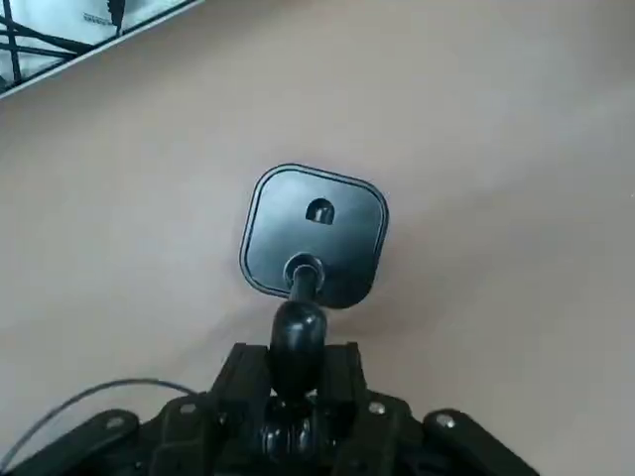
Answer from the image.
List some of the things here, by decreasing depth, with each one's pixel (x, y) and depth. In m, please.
- black cable: [53, 413]; 0.364 m
- black cable: [77, 47]; 0.351 m

